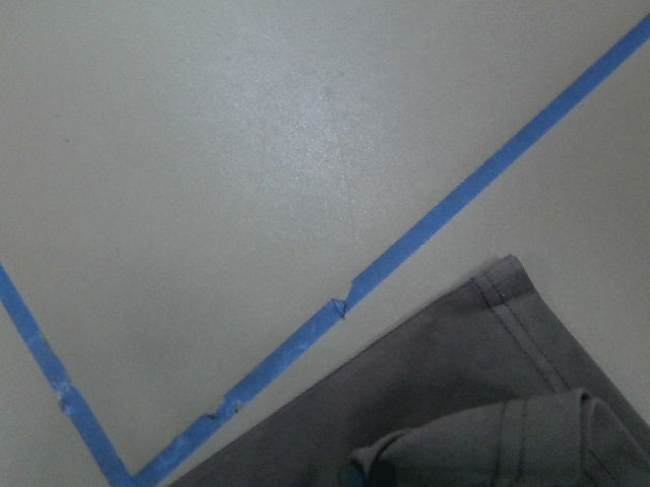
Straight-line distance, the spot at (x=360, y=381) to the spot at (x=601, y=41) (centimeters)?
Around 22.1 centimeters, point to point.
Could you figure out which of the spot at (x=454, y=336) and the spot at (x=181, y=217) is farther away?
The spot at (x=181, y=217), it's more distant.
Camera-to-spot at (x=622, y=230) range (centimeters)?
21.6 centimeters or so.
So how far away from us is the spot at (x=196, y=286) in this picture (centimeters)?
About 23.8 centimeters.
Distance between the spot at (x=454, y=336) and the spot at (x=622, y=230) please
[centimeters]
The distance is about 9.2 centimeters.
